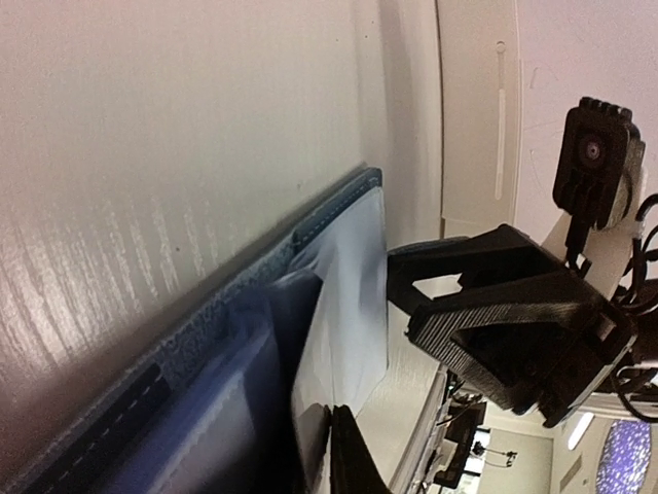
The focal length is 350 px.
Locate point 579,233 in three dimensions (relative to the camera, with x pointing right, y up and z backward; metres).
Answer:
(0.125, 0.004, -0.137)

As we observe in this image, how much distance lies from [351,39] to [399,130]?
0.201 feet

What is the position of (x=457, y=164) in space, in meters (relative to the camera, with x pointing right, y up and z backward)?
(0.110, 0.061, -0.261)

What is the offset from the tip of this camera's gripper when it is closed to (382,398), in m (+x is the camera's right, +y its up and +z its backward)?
(0.041, -0.047, -0.112)

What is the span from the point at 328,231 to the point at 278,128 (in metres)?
0.03

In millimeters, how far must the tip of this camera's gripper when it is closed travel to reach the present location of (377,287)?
58

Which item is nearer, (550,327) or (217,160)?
(217,160)

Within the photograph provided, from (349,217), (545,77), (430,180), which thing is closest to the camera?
(349,217)

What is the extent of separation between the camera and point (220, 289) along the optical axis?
0.214 ft

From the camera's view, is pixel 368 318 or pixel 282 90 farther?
pixel 368 318

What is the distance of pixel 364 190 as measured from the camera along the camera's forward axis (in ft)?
0.39

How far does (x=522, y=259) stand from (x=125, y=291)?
162 mm

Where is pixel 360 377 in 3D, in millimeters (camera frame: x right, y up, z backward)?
(16, -54, -131)

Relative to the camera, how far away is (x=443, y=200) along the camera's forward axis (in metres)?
0.28

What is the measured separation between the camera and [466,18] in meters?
0.21

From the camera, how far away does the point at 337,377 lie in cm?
10.7

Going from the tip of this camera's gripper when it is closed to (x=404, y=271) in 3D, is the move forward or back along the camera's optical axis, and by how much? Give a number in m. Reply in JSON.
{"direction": "forward", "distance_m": 0.042}

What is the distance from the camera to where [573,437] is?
3332 millimetres

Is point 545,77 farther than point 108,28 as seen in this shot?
Yes

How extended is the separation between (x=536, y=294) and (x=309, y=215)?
91 mm

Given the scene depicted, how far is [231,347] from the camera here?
0.223 ft

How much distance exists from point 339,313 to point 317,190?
37 millimetres

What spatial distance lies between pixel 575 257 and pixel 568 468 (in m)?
5.33

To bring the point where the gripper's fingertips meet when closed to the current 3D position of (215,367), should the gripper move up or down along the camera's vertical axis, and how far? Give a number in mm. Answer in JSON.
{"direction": "up", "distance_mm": 28}

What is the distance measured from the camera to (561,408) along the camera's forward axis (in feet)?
0.40

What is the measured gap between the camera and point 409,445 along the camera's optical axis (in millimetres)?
378

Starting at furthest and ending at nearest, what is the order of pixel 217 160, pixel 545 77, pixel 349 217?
pixel 545 77 > pixel 349 217 > pixel 217 160
